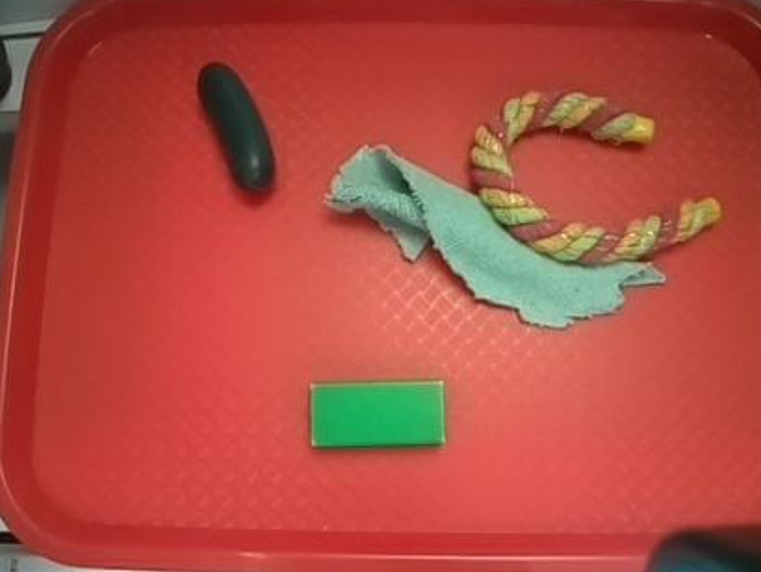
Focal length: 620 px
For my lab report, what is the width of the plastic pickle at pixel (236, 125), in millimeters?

22 millimeters

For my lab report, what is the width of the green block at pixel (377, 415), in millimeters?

29 millimeters

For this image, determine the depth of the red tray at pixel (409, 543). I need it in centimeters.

27.2 centimeters

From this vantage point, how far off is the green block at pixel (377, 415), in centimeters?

27.3 centimeters

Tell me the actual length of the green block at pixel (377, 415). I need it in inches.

2.3 inches

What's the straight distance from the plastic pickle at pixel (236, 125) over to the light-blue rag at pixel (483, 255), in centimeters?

13.2 centimeters

